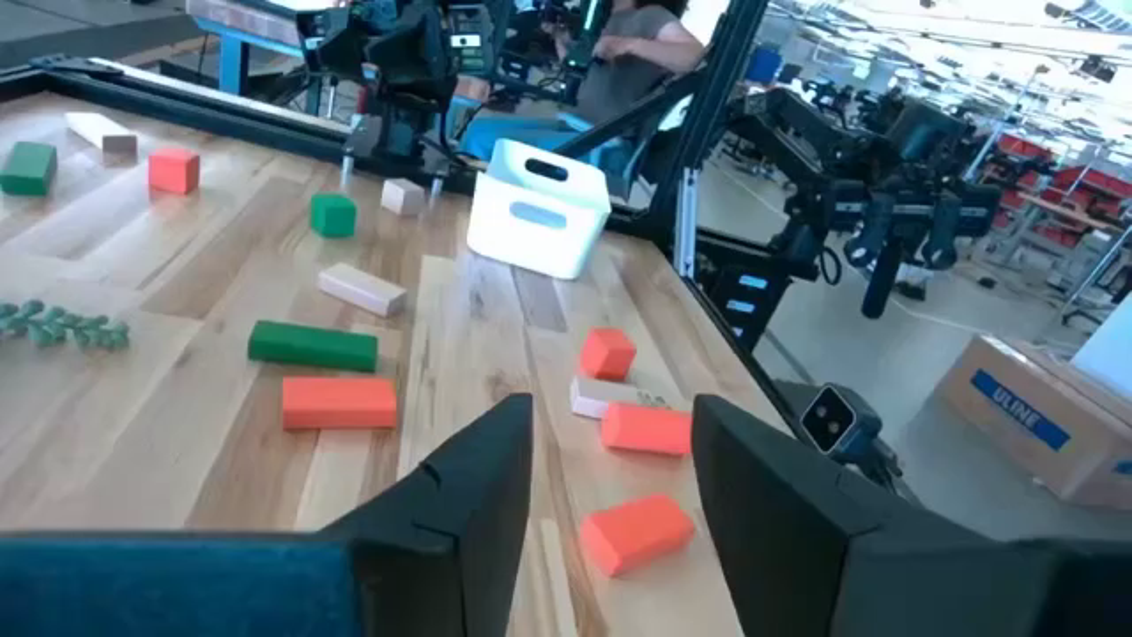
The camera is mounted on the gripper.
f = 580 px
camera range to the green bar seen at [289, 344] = 14in
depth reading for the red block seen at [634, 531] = 12in
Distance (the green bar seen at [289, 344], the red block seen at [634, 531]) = 9in
